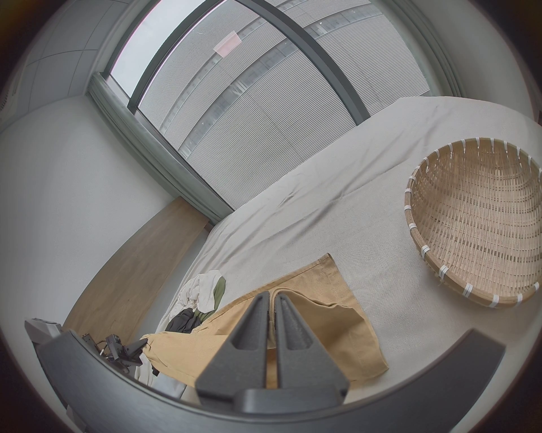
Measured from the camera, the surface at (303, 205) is 52.2 cm away.
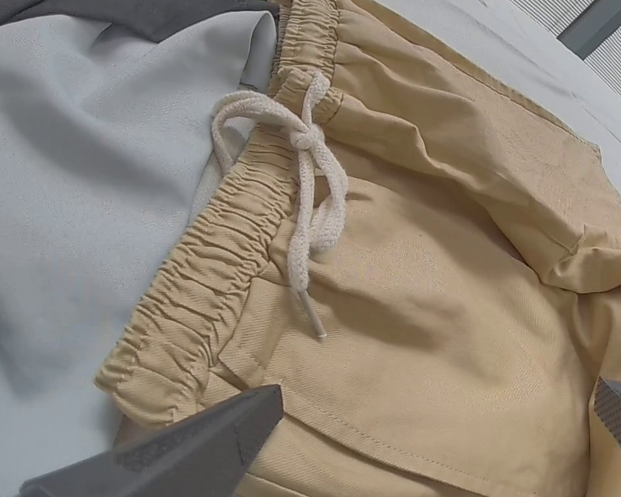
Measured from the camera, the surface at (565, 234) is 17.2 cm away.
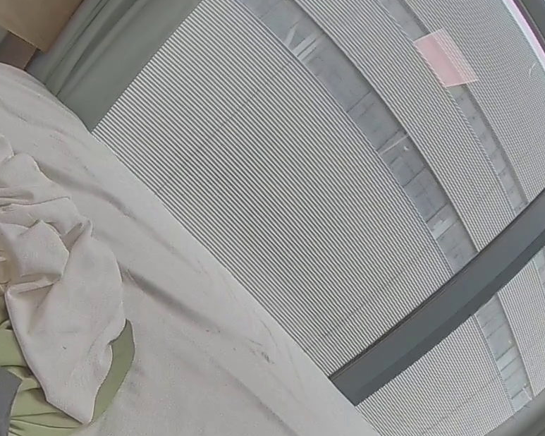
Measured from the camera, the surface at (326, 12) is 123.7 cm away.
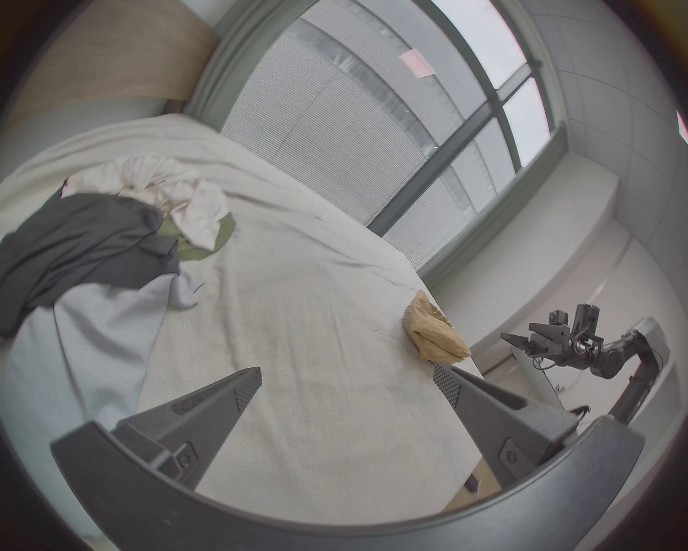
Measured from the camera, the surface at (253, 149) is 92.1 cm away.
